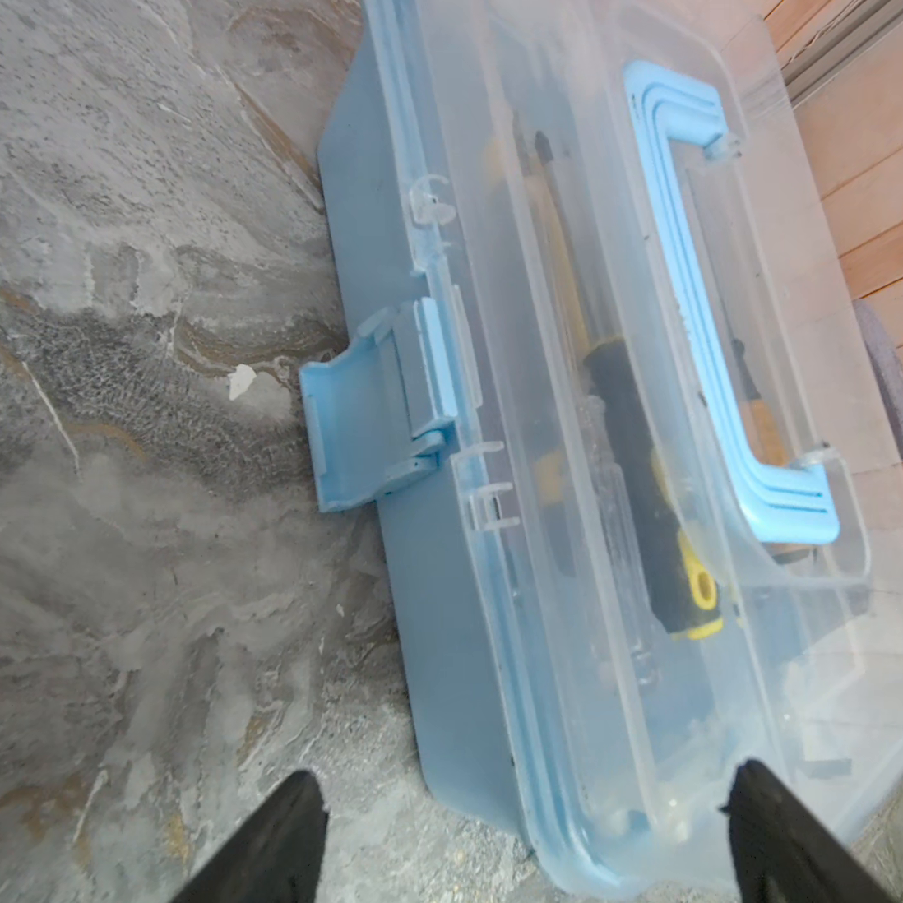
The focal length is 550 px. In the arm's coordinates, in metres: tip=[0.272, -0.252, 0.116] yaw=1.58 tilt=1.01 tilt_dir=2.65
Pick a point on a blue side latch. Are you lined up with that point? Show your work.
Blue side latch: pixel (380, 395)
Spot straight below the gripper: (311, 764)
Error right in the picture ~ -0.008 m, ignoring height (the point only appears right of the landing spot because of the viewpoint)
Error up in the picture ~ 0.098 m
Picture right, in the arm's axes = (cos(yaw), sin(yaw)) = (cos(1.58), sin(1.58)) = (-0.009, 1.000)
Picture up, in the arm's axes = (-sin(yaw), cos(yaw)) = (-1.000, -0.009)
Move = error right * picture right + error up * picture up = -0.008 * (-0.009, 1.000) + 0.098 * (-1.000, -0.009) = (-0.098, -0.009) m
Goal = tip + move = (0.272, -0.252) + (-0.098, -0.009) = (0.174, -0.261) m
Length of the move = sqrt((-0.098)**2 + (-0.009)**2) = 0.098 m
Lined up (within 0.02 m)? 0.098 >= 0.02, so no
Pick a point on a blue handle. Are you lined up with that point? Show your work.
Blue handle: pixel (676, 107)
Spot straight below the gripper: (311, 764)
Error right in the picture ~ 0.032 m
Error up in the picture ~ 0.155 m
Picture right, in the arm's axes = (cos(yaw), sin(yaw)) = (cos(1.58), sin(1.58)) = (-0.009, 1.000)
Picture up, in the arm's axes = (-sin(yaw), cos(yaw)) = (-1.000, -0.009)
Move = error right * picture right + error up * picture up = 0.032 * (-0.009, 1.000) + 0.155 * (-1.000, -0.009) = (-0.155, 0.031) m
Goal = tip + move = (0.272, -0.252) + (-0.155, 0.031) = (0.117, -0.221) m
Length of the move = sqrt((-0.155)**2 + 0.031**2) = 0.158 m
Lined up (within 0.02 m)? 0.158 >= 0.02, so no
